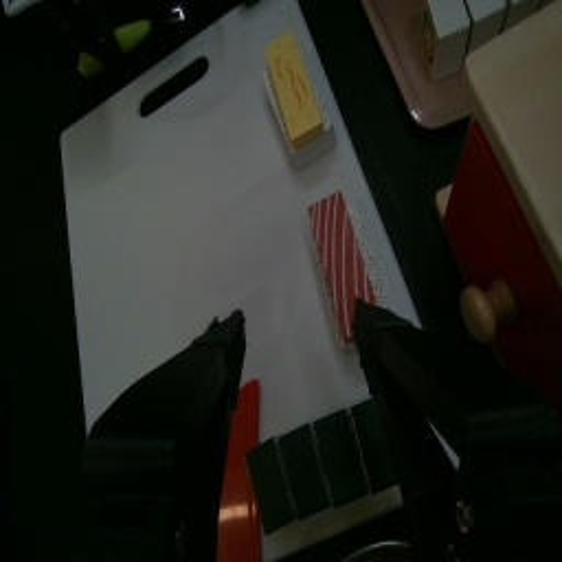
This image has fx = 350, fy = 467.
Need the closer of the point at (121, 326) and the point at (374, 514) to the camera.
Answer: point at (374, 514)
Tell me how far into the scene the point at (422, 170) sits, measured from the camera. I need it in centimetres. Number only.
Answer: 25.3
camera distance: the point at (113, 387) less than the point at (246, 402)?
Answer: No
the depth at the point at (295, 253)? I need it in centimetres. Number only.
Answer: 26.4
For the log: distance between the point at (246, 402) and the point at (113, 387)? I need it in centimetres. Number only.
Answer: 12.2
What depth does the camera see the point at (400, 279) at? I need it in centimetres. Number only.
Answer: 24.0
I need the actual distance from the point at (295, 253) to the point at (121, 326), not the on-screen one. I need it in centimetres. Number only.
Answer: 15.8
